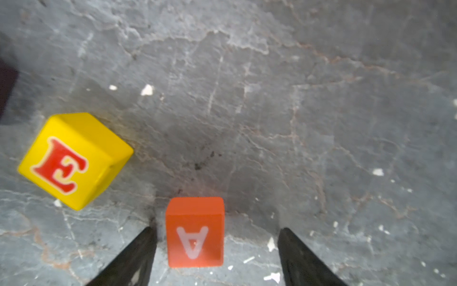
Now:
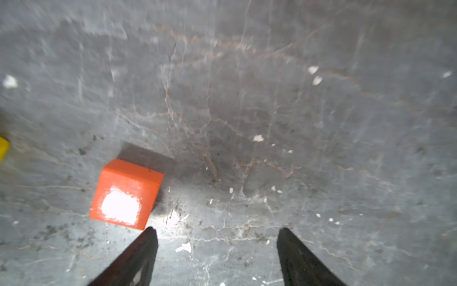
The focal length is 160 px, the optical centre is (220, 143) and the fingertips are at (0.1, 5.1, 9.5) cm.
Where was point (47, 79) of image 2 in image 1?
[181, 90]
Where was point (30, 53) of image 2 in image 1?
[172, 63]
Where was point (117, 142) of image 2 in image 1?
[233, 160]
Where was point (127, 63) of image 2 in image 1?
[262, 80]
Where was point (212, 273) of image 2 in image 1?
out of view
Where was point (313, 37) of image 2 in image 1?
out of view
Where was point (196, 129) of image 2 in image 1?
[315, 155]
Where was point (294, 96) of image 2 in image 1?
[429, 130]
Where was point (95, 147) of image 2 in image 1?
[211, 163]
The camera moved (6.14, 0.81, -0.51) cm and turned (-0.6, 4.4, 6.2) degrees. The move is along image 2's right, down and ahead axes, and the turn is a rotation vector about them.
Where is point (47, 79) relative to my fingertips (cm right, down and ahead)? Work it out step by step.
Same point in image 1: (181, 90)
Lens distortion: small
Corrected for the turn = (181, 90) rotated by (0.6, -4.4, -6.2) degrees = (162, 92)
Parallax in x = 162 - 47 = 115 px
Pixels from centre = 162 - 220 = -58 px
Depth = (focal length * move right - pixels from centre * move ahead) / parallax = (160 * 6.14 - (-58) * (-0.51)) / 115 = (982.4 - 29.58) / 115 = 952.82 / 115 = 8.3 cm
Right of the camera: about -9.0 cm
Down from the camera: about -3.1 cm
From the fingertips = (right, down, depth) - fingertips = (-9.0, -3.1, 8.3) - (0.1, 5.1, 9.5) = (-9.1, -8.2, -1.2) cm
Between the fingers? no
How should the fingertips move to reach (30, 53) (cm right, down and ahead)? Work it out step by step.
Same point in image 1: (172, 63)
Lens distortion: small
Corrected for the turn = (172, 63) rotated by (0.6, -4.4, -6.2) degrees = (149, 65)
Parallax in x = 149 - 30 = 119 px
Pixels from centre = 149 - 220 = -71 px
Depth = (focal length * move right - pixels from centre * move ahead) / parallax = (160 * 6.14 - (-71) * (-0.51)) / 119 = (982.4 - 36.21) / 119 = 946.19 / 119 = 8.0 cm
Right of the camera: about -9.5 cm
Down from the camera: about -4.1 cm
From the fingertips = (right, down, depth) - fingertips = (-9.5, -4.1, 8.0) - (0.1, 5.1, 9.5) = (-9.6, -9.2, -1.5) cm
Between the fingers? no
